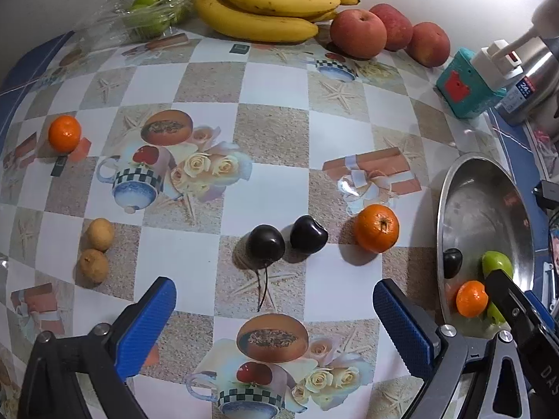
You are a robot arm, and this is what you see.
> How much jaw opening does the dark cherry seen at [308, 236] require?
3 cm
